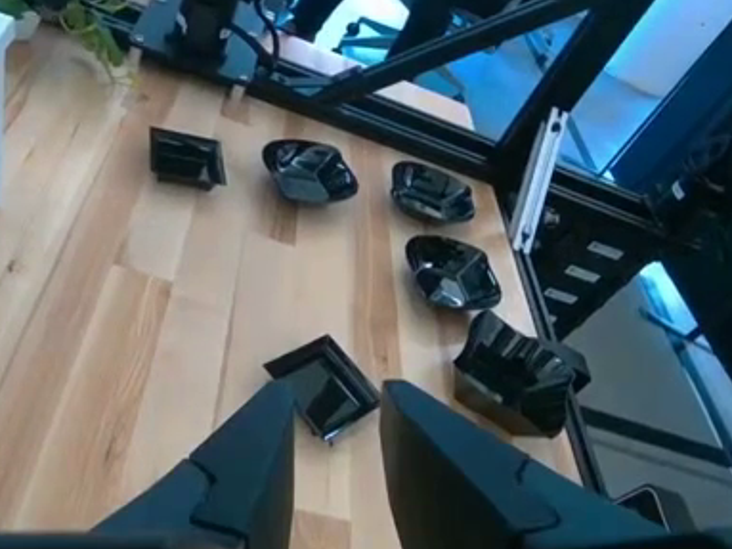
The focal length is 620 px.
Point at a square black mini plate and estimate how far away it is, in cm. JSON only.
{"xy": [333, 391], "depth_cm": 41.3}
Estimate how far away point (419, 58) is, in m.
0.610
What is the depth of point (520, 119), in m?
0.663
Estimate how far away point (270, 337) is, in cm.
43.5
